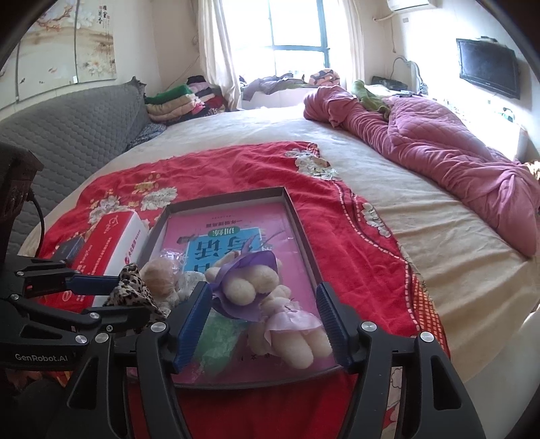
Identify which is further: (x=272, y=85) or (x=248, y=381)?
(x=272, y=85)

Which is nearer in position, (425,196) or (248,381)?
(248,381)

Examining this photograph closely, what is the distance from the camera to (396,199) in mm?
365

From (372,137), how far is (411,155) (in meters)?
0.21

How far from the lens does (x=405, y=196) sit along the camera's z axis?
1.219 ft

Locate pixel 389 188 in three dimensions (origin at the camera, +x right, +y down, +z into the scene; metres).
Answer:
(0.281, -0.098, 0.409)

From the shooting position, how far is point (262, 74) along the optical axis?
8.950 ft

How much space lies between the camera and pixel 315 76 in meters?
2.29

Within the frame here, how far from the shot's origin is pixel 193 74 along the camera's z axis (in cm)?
208.2

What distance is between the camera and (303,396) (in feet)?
0.46

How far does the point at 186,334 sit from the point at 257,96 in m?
3.05

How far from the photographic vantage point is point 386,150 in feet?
1.82

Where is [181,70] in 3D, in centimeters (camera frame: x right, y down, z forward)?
(-114.2, -217.0, 202.5)

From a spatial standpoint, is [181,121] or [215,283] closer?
[215,283]

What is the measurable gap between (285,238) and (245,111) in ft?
5.24

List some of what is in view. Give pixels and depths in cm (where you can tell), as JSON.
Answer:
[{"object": "pink quilt", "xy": [439, 145]}, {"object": "pink book", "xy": [236, 219], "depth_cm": 35.1}]

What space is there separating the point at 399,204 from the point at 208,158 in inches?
21.57

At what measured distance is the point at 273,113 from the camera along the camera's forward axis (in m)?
1.31
